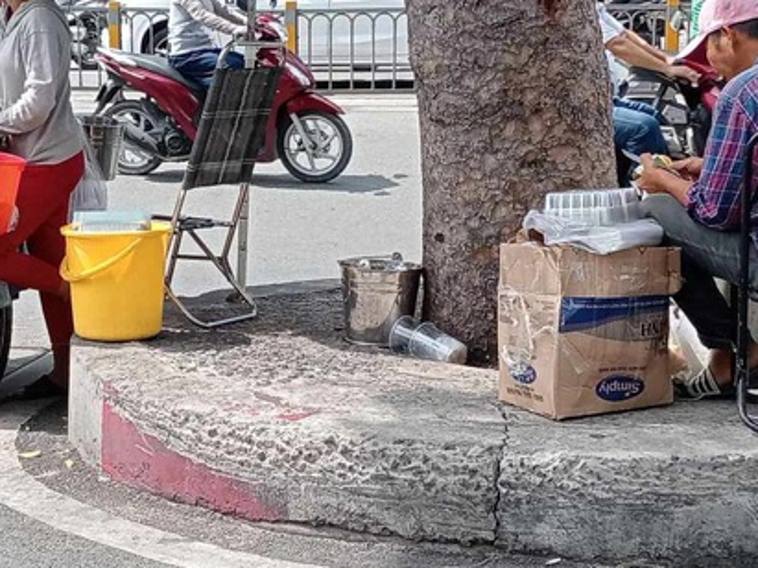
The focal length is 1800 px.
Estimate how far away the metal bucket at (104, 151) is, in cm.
743.8
